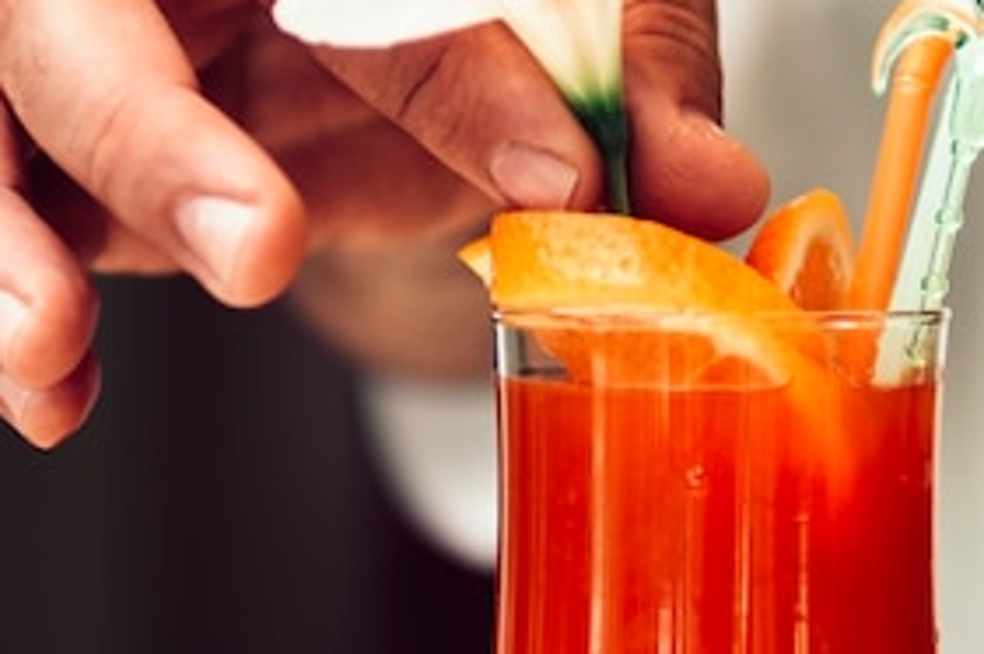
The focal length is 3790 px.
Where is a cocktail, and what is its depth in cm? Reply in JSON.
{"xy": [709, 421], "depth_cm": 54.5}
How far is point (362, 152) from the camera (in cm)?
66.4
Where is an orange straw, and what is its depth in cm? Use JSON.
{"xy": [936, 57], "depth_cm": 55.7}
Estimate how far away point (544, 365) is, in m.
0.553
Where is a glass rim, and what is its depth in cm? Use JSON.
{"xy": [712, 316], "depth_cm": 53.1}
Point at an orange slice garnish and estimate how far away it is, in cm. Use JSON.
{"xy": [646, 299], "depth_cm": 52.8}
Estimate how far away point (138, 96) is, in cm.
53.2
